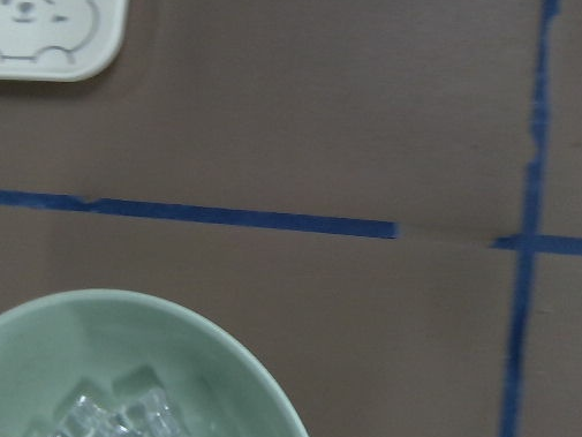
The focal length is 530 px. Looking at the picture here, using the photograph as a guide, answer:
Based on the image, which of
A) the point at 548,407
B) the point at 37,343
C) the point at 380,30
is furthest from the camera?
the point at 380,30

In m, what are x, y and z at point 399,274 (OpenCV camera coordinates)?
(0.063, 0.033, 0.310)

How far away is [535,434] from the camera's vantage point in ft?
0.958

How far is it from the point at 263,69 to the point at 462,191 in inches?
5.57

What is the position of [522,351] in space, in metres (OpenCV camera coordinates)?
(0.129, 0.074, 0.297)

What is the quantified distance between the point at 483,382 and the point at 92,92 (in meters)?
0.296

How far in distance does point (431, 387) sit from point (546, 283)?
8.7 cm

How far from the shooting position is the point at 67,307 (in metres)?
0.186

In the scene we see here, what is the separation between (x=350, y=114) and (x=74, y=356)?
208 millimetres

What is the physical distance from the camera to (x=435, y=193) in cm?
31.2

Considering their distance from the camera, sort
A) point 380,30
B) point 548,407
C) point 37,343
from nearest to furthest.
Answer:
point 37,343, point 548,407, point 380,30

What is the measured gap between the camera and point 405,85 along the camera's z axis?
0.322m

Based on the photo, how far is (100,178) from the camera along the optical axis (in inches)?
13.26

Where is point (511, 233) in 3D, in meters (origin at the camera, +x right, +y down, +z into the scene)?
(0.125, 0.009, 0.305)

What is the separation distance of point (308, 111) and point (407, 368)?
16.2 centimetres

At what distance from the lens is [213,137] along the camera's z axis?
332 millimetres

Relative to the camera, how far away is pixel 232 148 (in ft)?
1.081

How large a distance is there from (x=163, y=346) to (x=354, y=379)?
144 millimetres

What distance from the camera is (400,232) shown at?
0.312 meters

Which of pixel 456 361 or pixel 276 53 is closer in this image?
pixel 456 361

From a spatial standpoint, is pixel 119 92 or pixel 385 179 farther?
pixel 119 92

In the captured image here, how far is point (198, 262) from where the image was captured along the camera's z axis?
0.324 m

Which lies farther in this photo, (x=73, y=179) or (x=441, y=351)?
(x=73, y=179)
